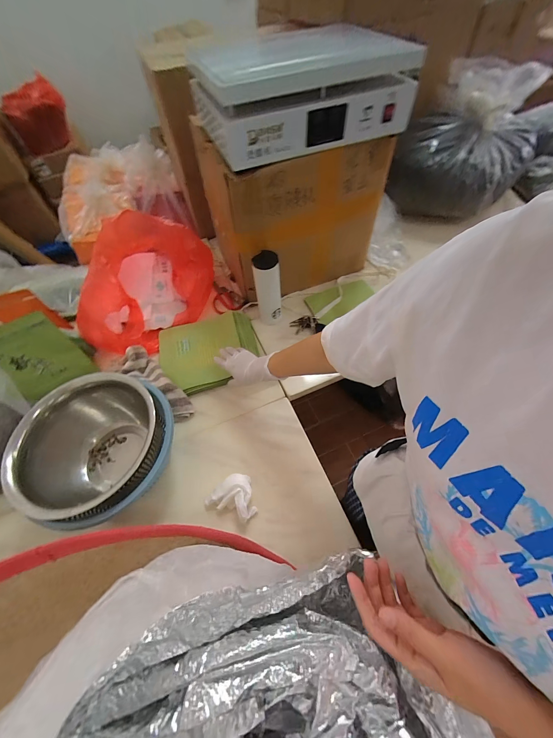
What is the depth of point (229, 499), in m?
0.562
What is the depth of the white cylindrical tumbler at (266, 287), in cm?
78.1
